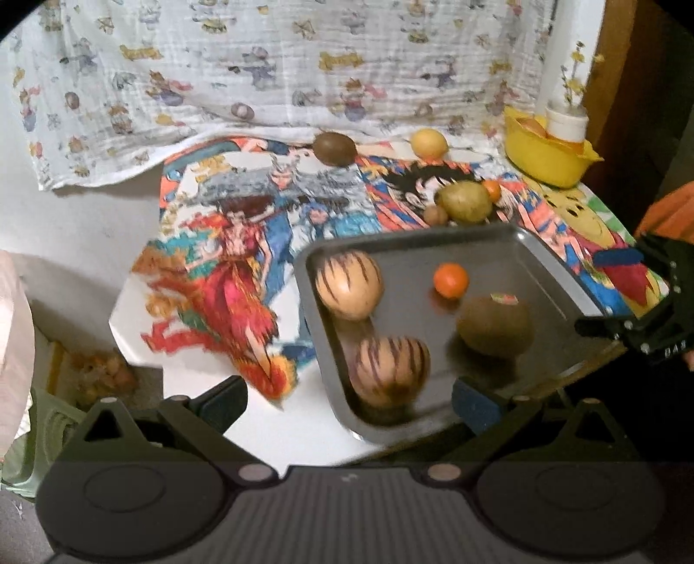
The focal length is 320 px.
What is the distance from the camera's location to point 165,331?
0.19m

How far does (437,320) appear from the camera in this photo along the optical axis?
0.28 metres

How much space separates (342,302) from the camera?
23.9 centimetres

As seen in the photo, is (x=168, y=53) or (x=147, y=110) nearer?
(x=168, y=53)

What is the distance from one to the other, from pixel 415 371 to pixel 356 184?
0.30 metres

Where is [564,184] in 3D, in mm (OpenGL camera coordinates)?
(410, 222, -487)

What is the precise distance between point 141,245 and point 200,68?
389mm

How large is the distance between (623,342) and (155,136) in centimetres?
63.8

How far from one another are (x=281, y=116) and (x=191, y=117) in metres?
0.14

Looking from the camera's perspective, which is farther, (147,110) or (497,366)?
(147,110)

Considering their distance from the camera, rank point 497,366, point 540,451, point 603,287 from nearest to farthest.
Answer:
point 540,451 < point 497,366 < point 603,287

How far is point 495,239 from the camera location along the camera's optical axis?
365 mm

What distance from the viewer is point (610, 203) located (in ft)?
1.96

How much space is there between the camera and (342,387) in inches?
8.29

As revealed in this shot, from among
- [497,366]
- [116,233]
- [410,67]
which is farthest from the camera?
[116,233]

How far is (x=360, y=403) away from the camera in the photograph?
0.703 feet

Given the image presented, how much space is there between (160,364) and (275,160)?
36.1 centimetres

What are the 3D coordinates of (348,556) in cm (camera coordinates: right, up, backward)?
(0.0, -3.8, -3.6)

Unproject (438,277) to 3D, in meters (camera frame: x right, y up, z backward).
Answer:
(0.080, 0.020, -0.284)

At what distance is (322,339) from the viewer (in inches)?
9.29

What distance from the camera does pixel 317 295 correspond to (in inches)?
10.80

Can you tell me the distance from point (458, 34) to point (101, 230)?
0.77 m
